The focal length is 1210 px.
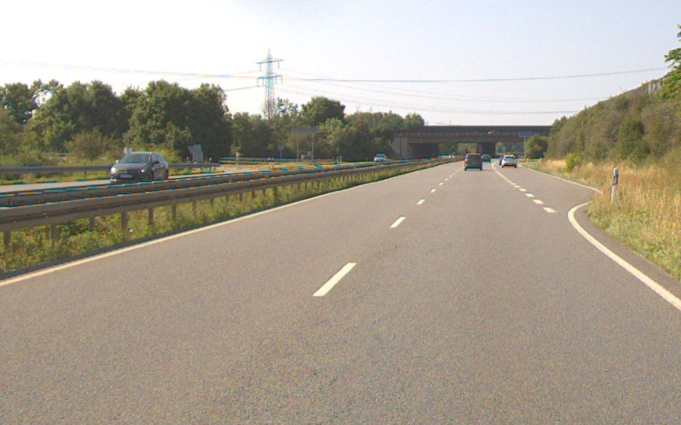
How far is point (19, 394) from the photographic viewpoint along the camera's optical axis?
26.6 feet

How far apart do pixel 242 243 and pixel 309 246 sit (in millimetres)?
1690

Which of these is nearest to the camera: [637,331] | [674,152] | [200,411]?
[200,411]

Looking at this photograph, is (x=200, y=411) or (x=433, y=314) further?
(x=433, y=314)

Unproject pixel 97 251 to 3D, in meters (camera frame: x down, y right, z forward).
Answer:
(0.57, -3.78, 19.68)

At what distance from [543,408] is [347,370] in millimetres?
1787

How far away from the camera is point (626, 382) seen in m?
8.05

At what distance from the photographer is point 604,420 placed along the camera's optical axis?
22.7 feet

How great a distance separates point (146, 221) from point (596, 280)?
13.7 metres

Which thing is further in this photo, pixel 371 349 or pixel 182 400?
pixel 371 349

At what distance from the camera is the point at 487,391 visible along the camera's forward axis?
7.88 m

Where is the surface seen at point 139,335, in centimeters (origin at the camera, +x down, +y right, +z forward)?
(97, -166, 1043)

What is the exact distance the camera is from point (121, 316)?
11765 mm

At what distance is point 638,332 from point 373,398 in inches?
144

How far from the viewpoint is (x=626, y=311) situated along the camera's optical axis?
38.8ft

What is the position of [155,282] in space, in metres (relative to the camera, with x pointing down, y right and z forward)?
(0.78, -2.15, 14.73)

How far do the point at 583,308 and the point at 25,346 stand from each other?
535 centimetres

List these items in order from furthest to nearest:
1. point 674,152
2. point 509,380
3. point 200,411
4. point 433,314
point 674,152 → point 433,314 → point 509,380 → point 200,411

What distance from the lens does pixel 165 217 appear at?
28310mm

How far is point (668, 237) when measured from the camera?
58.6 feet

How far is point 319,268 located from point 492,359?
739 cm

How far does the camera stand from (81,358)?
30.8 ft

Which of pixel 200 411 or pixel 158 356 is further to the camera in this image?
pixel 158 356
